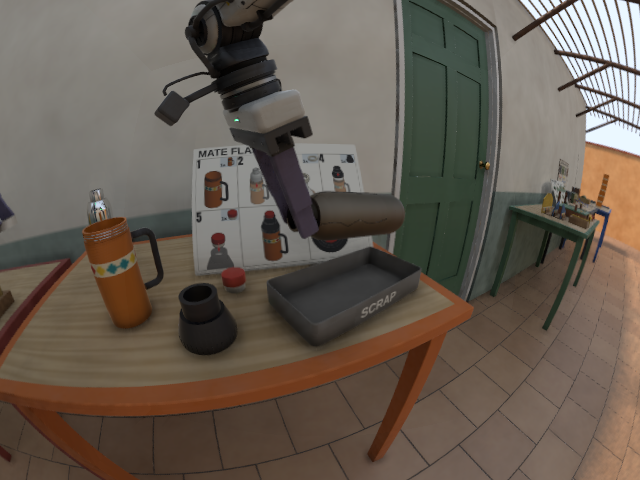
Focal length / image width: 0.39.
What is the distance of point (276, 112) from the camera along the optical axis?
0.19 metres

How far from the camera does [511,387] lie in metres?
0.89

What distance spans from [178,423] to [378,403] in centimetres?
90.9

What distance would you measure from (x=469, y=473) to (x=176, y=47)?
1.83 m

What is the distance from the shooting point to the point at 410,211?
1214 mm

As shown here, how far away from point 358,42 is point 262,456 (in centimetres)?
162.6

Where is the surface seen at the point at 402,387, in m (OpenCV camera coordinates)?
(0.198, 0.354, 0.507)

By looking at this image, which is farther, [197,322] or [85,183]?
[85,183]

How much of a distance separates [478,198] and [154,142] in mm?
1751

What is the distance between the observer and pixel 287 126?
0.20 meters

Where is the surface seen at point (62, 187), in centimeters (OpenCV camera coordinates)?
(-86.1, -17.6, 50.3)

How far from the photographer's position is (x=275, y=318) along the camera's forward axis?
0.38 metres

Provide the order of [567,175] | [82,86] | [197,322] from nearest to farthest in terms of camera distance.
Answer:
[197,322] < [82,86] < [567,175]

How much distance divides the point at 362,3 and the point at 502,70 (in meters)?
1.12

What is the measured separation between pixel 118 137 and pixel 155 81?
8.16 inches

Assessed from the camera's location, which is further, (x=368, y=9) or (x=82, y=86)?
(x=368, y=9)

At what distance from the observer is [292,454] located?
71.6cm

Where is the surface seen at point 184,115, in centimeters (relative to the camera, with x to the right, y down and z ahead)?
(-41.5, -38.1, 62.3)

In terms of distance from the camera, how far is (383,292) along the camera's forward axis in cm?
38.0

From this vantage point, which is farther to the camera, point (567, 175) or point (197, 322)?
point (567, 175)

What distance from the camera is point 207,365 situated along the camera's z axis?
277 millimetres

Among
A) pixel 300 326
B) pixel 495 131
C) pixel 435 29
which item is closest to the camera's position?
pixel 300 326

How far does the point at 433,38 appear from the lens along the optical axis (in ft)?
3.00
